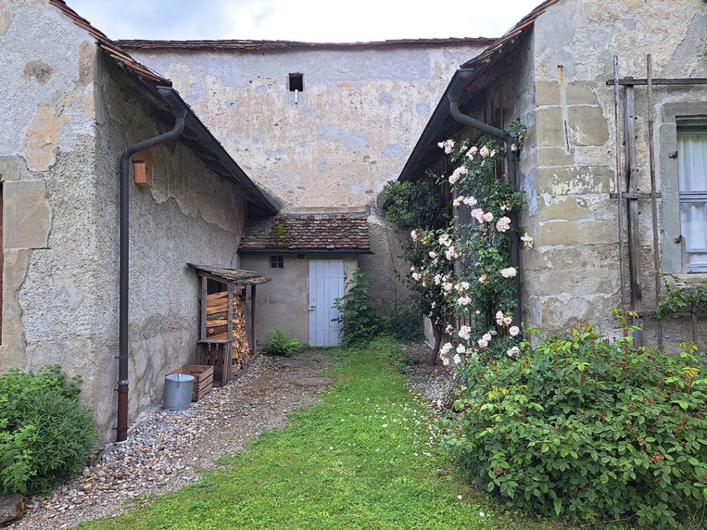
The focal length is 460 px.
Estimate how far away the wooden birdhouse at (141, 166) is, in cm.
475.0
